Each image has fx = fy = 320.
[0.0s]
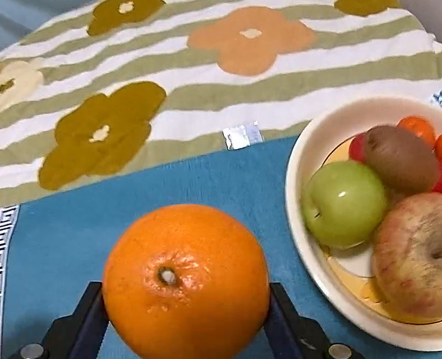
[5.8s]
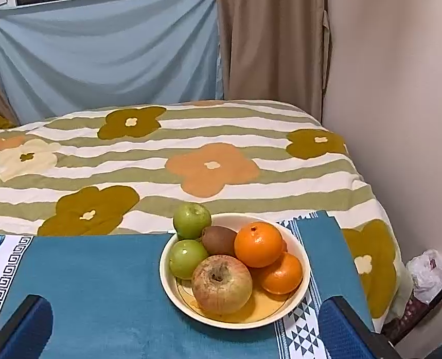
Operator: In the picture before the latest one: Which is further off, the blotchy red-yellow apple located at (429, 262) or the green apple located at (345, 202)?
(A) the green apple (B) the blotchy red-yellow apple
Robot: A
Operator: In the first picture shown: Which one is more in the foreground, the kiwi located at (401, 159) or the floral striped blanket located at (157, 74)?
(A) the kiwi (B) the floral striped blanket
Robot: A
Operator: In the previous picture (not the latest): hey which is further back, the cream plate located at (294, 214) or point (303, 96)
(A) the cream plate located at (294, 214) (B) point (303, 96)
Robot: B
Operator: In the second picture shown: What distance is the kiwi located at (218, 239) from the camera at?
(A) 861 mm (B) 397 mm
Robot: B
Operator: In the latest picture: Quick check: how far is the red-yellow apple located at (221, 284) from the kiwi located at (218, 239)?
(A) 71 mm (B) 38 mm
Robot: A
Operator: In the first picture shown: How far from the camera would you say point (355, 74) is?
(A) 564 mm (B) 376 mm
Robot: A
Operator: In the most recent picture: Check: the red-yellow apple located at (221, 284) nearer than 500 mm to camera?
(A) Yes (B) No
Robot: A
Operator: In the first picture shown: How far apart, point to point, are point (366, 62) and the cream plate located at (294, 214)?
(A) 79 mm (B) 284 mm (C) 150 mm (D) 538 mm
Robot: D
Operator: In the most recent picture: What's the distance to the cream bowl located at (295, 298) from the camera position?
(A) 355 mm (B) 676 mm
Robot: A
